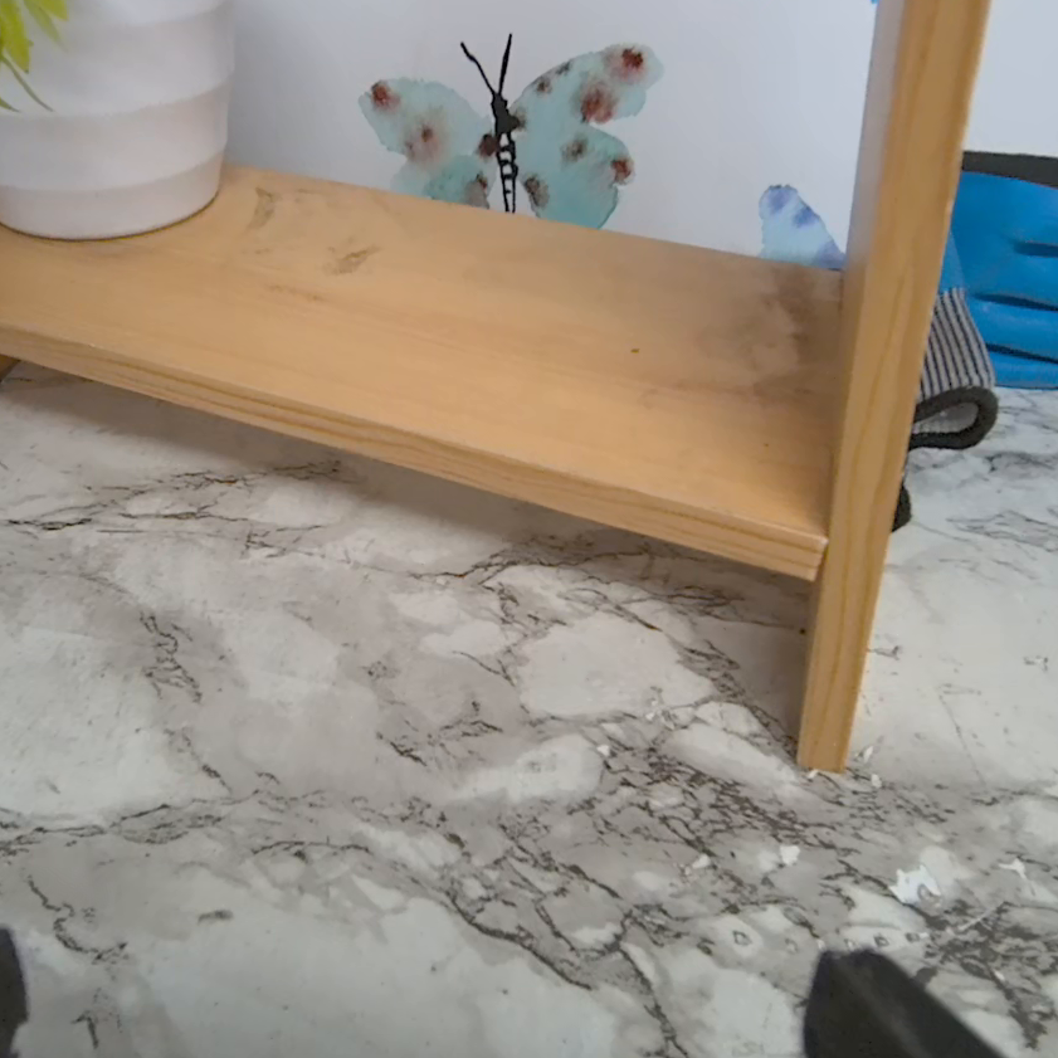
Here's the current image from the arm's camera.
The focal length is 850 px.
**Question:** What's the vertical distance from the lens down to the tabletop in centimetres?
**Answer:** Around 20.8 cm

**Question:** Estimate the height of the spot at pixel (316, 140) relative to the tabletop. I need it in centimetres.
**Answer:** Around 5.9 cm

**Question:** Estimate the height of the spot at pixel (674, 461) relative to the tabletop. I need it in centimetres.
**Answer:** Around 8.0 cm

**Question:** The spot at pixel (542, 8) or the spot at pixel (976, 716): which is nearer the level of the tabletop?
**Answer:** The spot at pixel (976, 716)

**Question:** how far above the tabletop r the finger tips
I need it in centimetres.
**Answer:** Around 10.8 cm

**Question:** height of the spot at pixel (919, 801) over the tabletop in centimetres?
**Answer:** Around 0.0 cm

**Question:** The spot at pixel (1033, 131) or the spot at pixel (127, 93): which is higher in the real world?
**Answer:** The spot at pixel (127, 93)

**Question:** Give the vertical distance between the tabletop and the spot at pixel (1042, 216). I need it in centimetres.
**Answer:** Around 8.1 cm

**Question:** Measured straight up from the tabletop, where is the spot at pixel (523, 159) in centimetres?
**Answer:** Around 5.5 cm

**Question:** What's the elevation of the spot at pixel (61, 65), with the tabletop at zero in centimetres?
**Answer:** Around 13.8 cm

